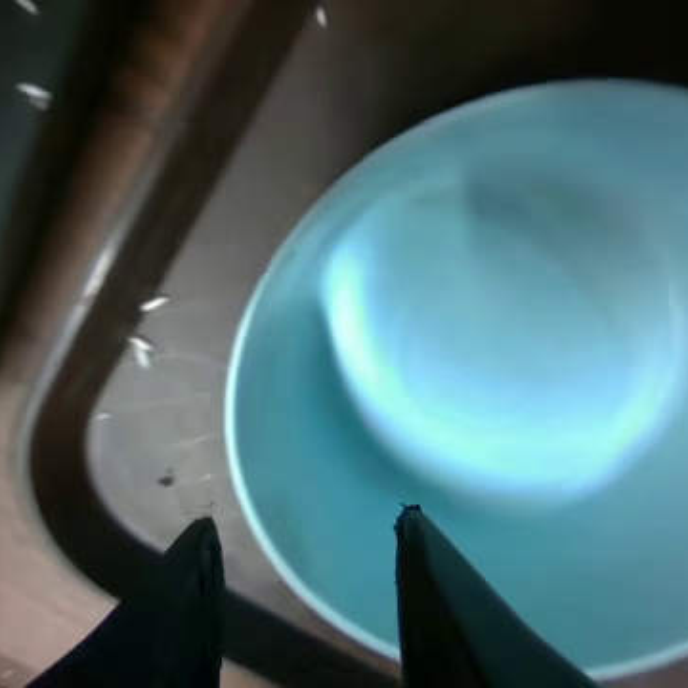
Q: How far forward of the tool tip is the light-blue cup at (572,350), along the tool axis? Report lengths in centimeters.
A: 7.0 cm.
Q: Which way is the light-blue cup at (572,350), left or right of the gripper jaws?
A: Right.
